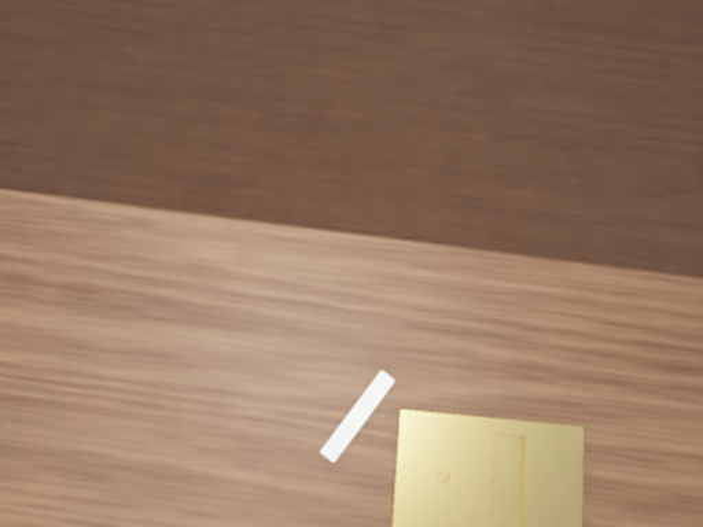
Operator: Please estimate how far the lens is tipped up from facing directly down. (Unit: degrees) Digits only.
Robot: 12
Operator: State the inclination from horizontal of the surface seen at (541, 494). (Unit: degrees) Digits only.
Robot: 0
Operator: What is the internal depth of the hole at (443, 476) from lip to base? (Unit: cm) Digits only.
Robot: 0.5
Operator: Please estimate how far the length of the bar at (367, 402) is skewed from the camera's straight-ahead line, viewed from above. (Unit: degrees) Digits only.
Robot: 38
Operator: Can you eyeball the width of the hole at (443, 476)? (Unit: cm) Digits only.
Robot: 0.8
